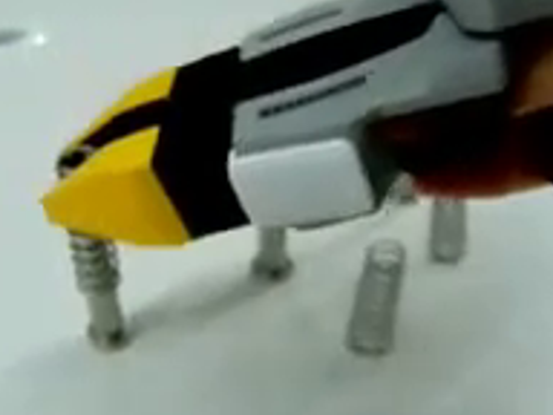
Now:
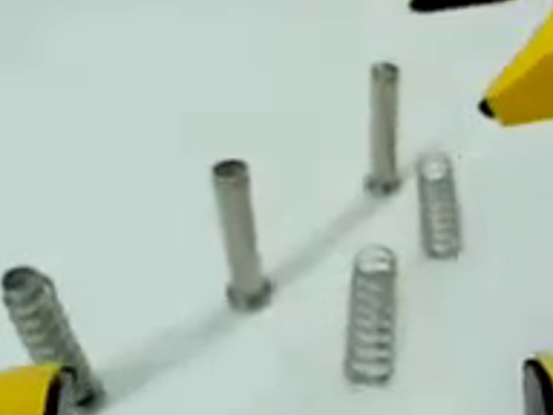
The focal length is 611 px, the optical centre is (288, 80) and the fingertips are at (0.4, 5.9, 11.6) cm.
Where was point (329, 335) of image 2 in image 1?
[338, 310]
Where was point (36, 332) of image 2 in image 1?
[87, 265]
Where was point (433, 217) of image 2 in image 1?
[443, 226]
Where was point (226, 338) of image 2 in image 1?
[246, 301]
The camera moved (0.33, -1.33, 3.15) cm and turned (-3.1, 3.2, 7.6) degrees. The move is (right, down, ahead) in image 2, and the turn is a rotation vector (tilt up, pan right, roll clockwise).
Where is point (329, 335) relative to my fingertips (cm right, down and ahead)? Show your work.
In image 1: (338, 310)
Lens distortion: large, but it mostly cancels out here
Corrected for the turn = (338, 310) rotated by (3.1, -3.2, -7.6) degrees = (330, 266)
Parallax in y = 266 − 335 = -69 px
Pixels from centre = 266 − 80 = 186 px
Depth = (focal length × move down − pixels from centre × move ahead) ÷ parallax = (611 × (-1.33) − 186 × 3.15) ÷ (-69) = (-812.63 − 585.9) ÷ (-69) = -1398.53 ÷ (-69) = 20.3 cm
Right of the camera ≈ 1.5 cm
Down from the camera ≈ 9.0 cm
From the fingertips = (right, down, depth) − fingertips = (1.5, 9.0, 20.3) − (0.4, 5.9, 11.6) = (1.1, 3.1, 8.7) cm
Between the fingers? no
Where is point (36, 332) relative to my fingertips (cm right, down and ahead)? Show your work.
In image 1: (87, 265)
Lens distortion: too large to triangulate
Depth by eye ≈ 14.9 cm
Right of the camera ≈ -7.0 cm
Down from the camera ≈ 7.0 cm
From the fingertips = (right, down, depth) − fingertips = (-7.0, 7.0, 14.9) − (0.4, 5.9, 11.6) = (-7.4, 1.1, 3.3) cm
Between the fingers? no
